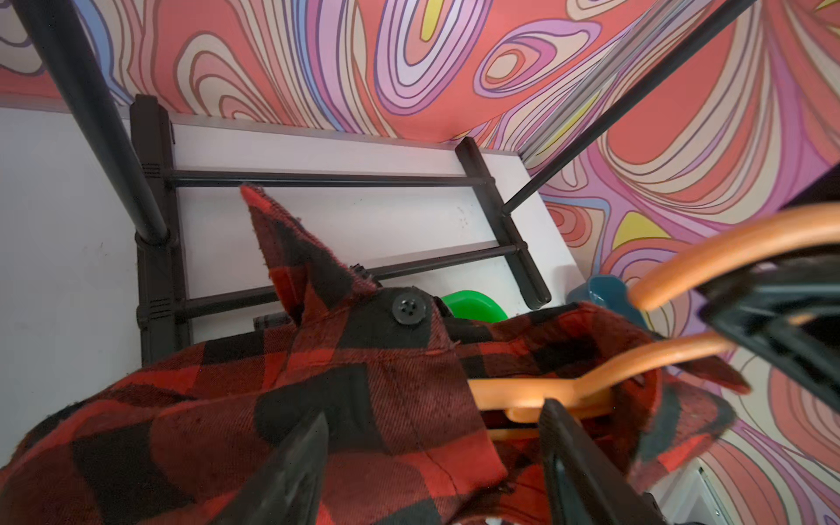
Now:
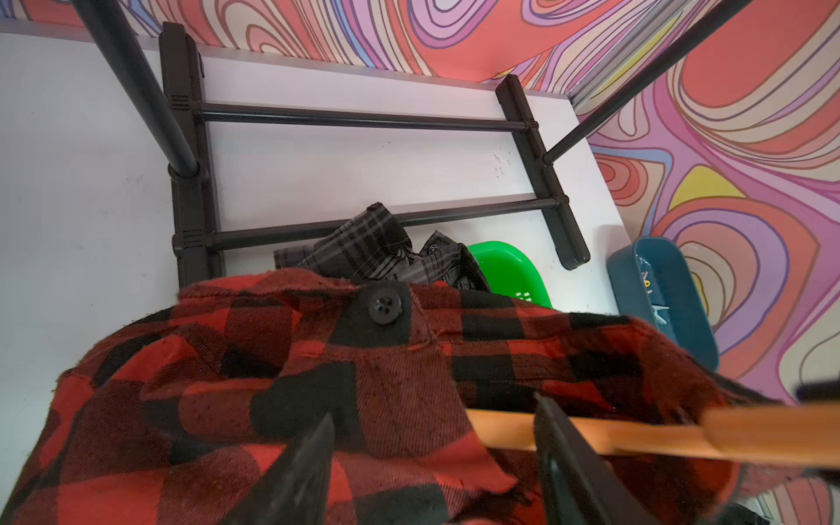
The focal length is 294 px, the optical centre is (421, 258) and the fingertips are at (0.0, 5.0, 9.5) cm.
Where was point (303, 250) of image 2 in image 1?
[284, 316]
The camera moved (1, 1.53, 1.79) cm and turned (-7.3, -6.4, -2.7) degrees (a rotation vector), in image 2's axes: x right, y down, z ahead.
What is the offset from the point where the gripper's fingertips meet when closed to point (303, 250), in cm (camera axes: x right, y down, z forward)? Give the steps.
Same point in image 1: (284, 316)
Lens distortion: small, but non-square pixels can throw off triangulation
Depth ≈ 24.9 cm
Right of the camera = (x - centre x) × depth / focal length = (303 - 421) × 24.9 / 294 = -10.0 cm
Down from the camera = (y - centre y) × depth / focal length = (250 - 258) × 24.9 / 294 = -0.7 cm
From the fingertips = (right, down, depth) - fingertips = (-10.0, -0.7, 24.9) - (0.0, 5.0, 9.5) = (-10.0, -5.7, 15.4) cm
Is that point where the fingertips would close? no
